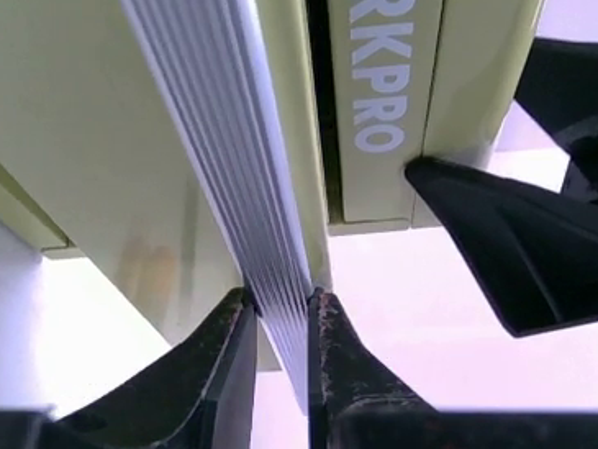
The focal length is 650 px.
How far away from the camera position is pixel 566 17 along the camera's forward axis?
0.631 metres

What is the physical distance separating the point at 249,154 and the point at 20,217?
0.210 metres

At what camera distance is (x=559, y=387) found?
736mm

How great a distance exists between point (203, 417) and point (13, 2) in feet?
0.250

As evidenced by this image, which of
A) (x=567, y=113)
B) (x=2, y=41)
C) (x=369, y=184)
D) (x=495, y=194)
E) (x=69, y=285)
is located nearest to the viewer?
(x=2, y=41)

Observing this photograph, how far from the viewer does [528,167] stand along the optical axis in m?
0.839

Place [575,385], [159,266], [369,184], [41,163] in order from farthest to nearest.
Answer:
[575,385]
[369,184]
[159,266]
[41,163]

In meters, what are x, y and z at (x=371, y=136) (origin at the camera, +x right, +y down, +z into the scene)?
(0.025, -0.031, 0.226)

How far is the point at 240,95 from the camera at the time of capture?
0.267 feet

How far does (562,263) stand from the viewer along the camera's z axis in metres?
0.233

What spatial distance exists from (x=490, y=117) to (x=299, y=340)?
0.110 meters

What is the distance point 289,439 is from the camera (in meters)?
0.729

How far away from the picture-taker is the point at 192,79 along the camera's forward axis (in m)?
0.078

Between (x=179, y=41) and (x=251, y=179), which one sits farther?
(x=251, y=179)

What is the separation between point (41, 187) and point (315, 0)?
0.088m

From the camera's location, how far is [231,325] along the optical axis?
0.417 feet

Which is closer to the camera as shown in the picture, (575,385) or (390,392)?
(390,392)

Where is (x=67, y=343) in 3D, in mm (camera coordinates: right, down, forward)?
(-117, 60, 325)

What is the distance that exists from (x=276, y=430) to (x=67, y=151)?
63.9 centimetres

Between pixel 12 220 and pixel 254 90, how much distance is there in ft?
0.731

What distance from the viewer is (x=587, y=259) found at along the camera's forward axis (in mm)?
227

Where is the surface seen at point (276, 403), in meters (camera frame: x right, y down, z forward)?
(-0.027, 0.210, 0.750)

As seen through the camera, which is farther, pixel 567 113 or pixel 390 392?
pixel 567 113
